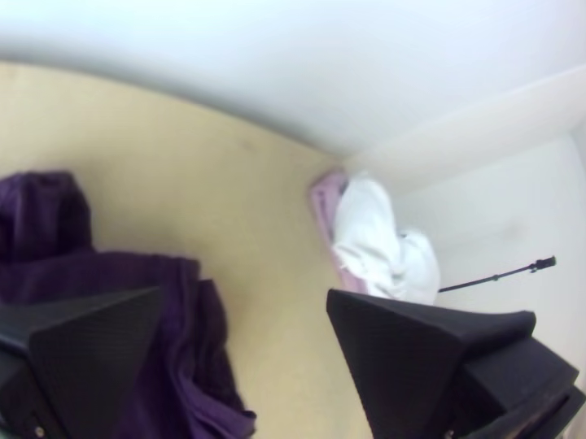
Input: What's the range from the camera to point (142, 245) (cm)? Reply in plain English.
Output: 20.5cm.
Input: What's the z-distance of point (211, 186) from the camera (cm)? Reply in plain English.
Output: It's roughly 28.6cm from the lens.
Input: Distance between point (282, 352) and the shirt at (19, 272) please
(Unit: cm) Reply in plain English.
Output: About 27.7cm, straight-line.
